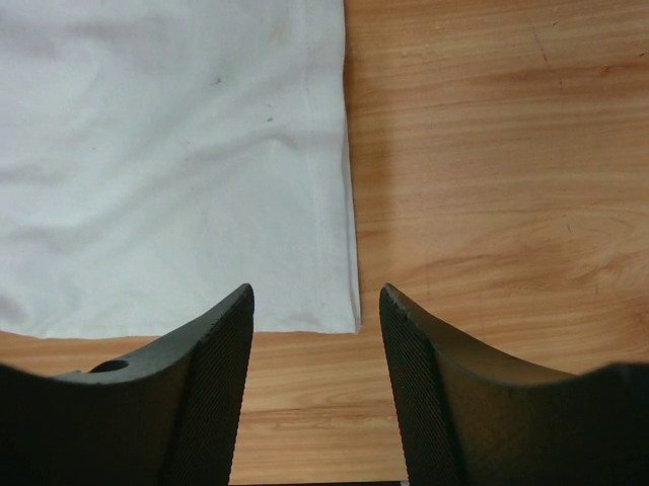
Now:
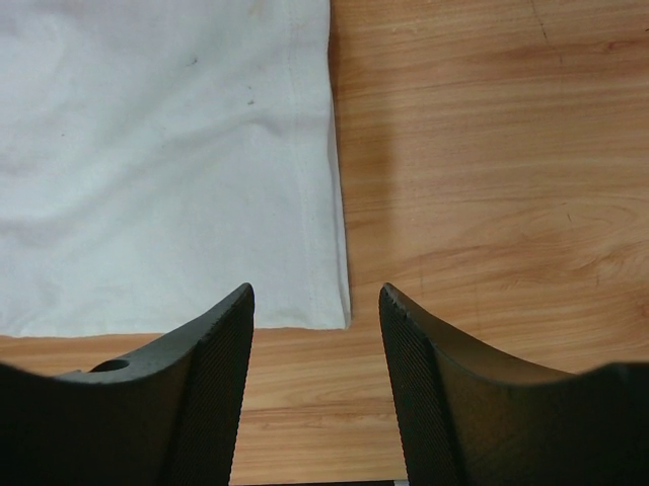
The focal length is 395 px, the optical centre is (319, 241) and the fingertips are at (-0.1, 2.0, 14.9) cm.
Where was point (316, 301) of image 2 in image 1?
[328, 306]
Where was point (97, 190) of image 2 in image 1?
[124, 200]
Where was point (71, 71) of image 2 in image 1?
[103, 90]
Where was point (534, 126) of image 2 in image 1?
[536, 142]
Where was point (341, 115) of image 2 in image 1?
[354, 132]
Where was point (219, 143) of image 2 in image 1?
[239, 156]
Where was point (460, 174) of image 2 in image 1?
[466, 187]
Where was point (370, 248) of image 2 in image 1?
[380, 256]
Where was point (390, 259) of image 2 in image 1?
[399, 267]
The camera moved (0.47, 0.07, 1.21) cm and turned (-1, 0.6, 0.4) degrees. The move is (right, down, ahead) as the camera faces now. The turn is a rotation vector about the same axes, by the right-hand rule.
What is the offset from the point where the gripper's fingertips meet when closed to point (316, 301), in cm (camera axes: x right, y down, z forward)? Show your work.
Same point in image 1: (328, 306)
Lens distortion: small
Without the rotation = (328, 306) rotated by (1, -0.6, -0.4) degrees = (324, 299)
Parallax in x = 324 − 316 = 8 px, too small to triangulate
Depth ≈ 21.9 cm
Right of the camera = (x − centre x) × depth / focal length = (316 − 319) × 21.9 / 395 = -0.2 cm
Down from the camera = (y − centre y) × depth / focal length = (301 − 241) × 21.9 / 395 = 3.3 cm
From the fingertips = (right, down, depth) − fingertips = (-0.2, 3.3, 21.9) − (-0.1, 2.0, 14.9) = (-0.1, 1.3, 7.0) cm
Between the fingers? no
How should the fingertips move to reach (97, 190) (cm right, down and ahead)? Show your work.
Same point in image 1: (124, 200)
Lens distortion: small
Without the rotation = (124, 200) rotated by (1, -0.6, -0.4) degrees = (118, 194)
Parallax in x = 118 − 97 = 21 px
Pixels from centre = 118 − 319 = -201 px
Depth = (focal length × move right − pixels from centre × move ahead) / parallax = (395 × 0.47 − (-201) × 1.21) / 21 = (185.65 − (-243.21)) / 21 = 428.86 / 21 = 20.4 cm
Right of the camera = (x − centre x) × depth / focal length = (97 − 319) × 20.4 / 395 = -11.5 cm
Down from the camera = (y − centre y) × depth / focal length = (190 − 241) × 20.4 / 395 = -2.6 cm
From the fingertips = (right, down, depth) − fingertips = (-11.5, -2.6, 20.4) − (-0.1, 2.0, 14.9) = (-11.4, -4.6, 5.5) cm
Between the fingers? no
